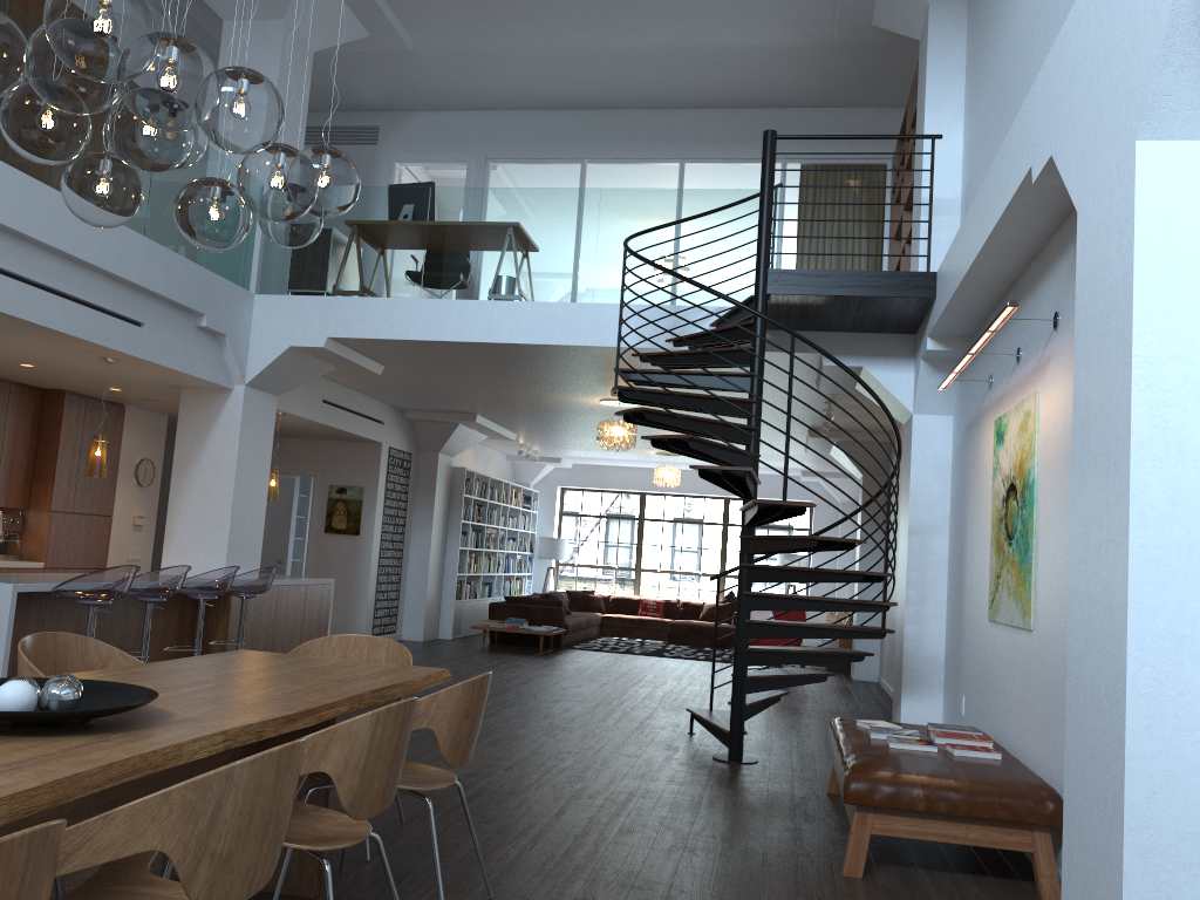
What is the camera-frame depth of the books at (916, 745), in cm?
508.9
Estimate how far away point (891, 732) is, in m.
5.34
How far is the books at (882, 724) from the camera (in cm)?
567.9
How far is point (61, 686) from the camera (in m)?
2.68
